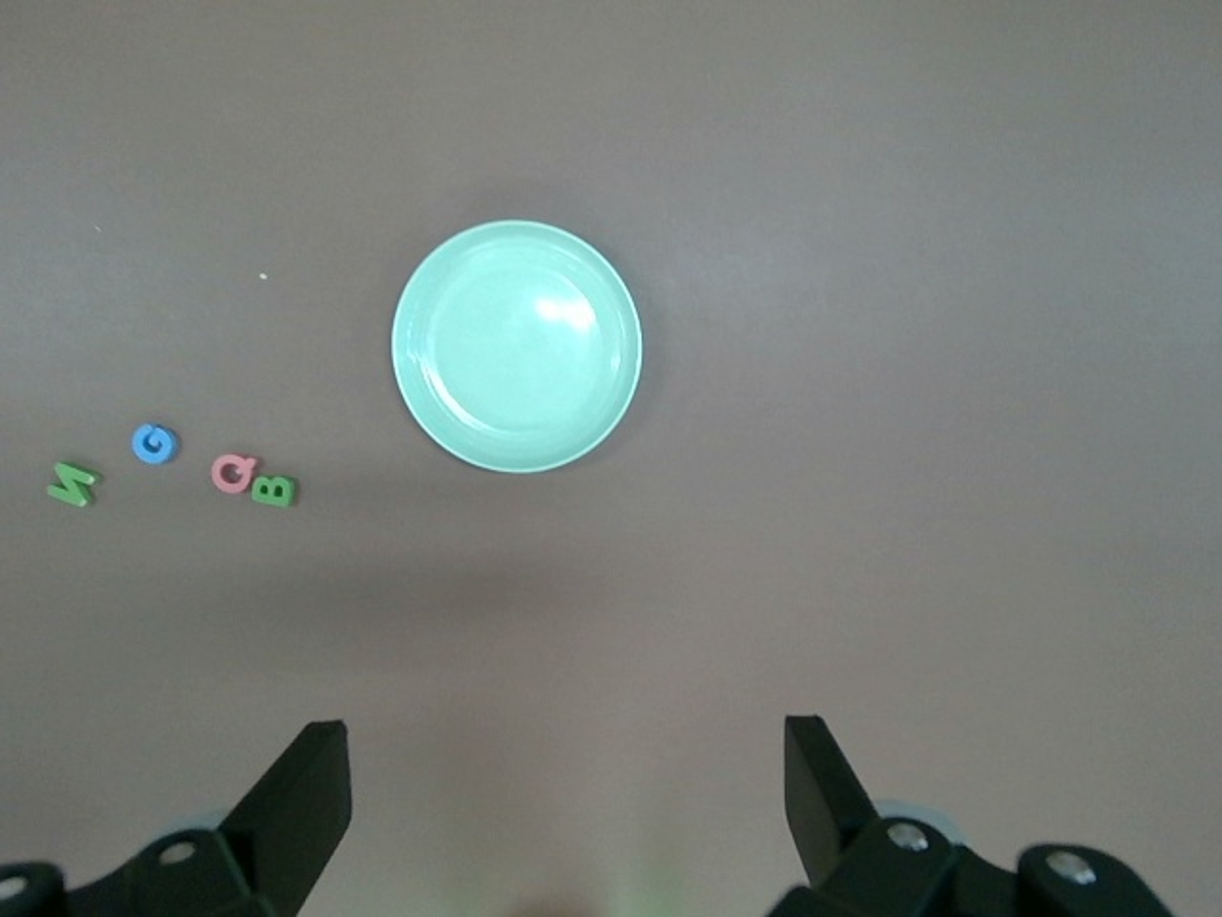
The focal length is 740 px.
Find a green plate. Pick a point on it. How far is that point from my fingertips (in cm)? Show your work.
Where the fingertips would meet: at (566, 730), depth: about 16.4 cm
Green plate: at (516, 335), depth: about 61.0 cm
Ahead = object depth - fingertip depth = 61.0 - 16.4 = 44.6 cm
Right of the fingertips: about -7.1 cm
Down from the fingertips: about -16.4 cm
Distance = sqrt(ahead^2 + right^2 + down^2) = sqrt(44.6^2 + (-7.1)^2 + (-16.4)^2) = 48.0 cm
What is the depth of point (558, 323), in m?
0.610
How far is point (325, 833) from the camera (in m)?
0.135
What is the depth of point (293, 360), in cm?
60.9
